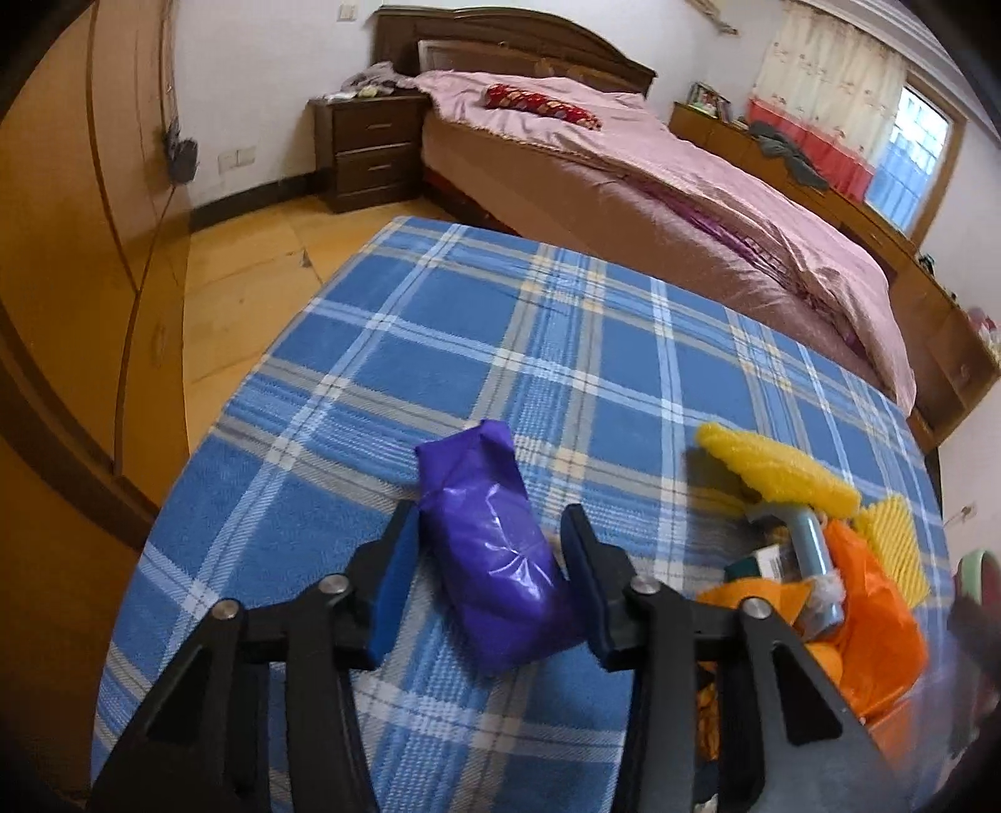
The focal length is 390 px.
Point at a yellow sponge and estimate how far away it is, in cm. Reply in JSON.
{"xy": [776, 469], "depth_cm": 11.5}
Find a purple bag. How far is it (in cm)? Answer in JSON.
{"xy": [505, 585], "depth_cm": 9.6}
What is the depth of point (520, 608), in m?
0.09
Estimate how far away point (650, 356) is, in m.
0.20
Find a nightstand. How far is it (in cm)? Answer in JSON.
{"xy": [366, 139], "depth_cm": 117.8}
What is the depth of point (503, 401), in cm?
16.5
